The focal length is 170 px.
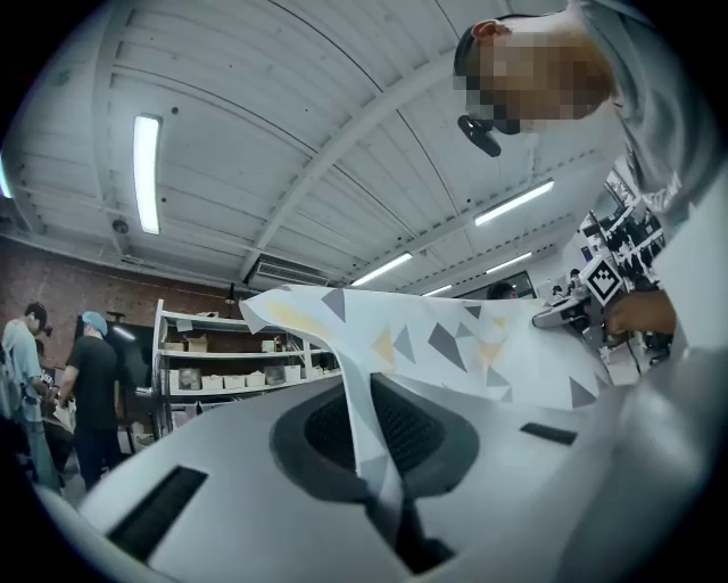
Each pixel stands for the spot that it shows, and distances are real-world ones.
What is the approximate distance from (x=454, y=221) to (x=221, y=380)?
3814 millimetres

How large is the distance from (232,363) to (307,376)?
1168 mm

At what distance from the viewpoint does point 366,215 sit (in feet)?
7.071

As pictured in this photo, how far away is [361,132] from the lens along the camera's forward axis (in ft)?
3.293

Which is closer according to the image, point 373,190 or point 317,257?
point 373,190

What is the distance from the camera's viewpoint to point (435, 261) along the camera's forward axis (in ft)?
12.180

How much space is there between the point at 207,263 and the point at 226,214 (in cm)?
126.7

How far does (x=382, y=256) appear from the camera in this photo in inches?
125.37

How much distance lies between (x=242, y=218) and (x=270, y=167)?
2.575ft

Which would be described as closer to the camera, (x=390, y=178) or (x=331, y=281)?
(x=390, y=178)

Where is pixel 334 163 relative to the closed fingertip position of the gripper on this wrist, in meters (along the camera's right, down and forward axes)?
(-0.311, -1.283, 1.291)

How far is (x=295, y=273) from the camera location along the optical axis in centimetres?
272.6

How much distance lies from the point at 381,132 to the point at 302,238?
1688mm

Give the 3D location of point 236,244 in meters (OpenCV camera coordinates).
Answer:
(-1.622, -0.599, 1.797)

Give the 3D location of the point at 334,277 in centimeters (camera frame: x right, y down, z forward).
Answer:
(-66.7, -31.8, 355.9)

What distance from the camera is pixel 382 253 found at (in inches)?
122.10

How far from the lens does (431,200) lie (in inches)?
80.20

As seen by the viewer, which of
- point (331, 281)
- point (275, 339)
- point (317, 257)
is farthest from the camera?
point (331, 281)

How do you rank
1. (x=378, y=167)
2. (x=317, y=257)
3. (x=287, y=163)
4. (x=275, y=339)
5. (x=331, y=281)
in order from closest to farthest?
1. (x=287, y=163)
2. (x=378, y=167)
3. (x=275, y=339)
4. (x=317, y=257)
5. (x=331, y=281)

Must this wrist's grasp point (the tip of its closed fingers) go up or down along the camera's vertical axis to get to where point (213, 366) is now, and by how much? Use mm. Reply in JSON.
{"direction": "down", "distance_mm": 1002}

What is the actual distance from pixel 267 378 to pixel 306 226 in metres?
2.081

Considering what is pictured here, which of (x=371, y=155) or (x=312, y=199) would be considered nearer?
(x=371, y=155)

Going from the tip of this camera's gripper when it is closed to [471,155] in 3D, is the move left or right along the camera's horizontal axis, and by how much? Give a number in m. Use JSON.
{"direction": "right", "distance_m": 1.128}

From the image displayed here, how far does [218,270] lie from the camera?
2.425 m

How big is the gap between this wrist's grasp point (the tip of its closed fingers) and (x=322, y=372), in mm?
2974

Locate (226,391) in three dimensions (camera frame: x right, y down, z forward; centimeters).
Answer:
(-162.6, 115.0, 151.1)

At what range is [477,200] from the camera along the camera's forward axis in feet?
6.825
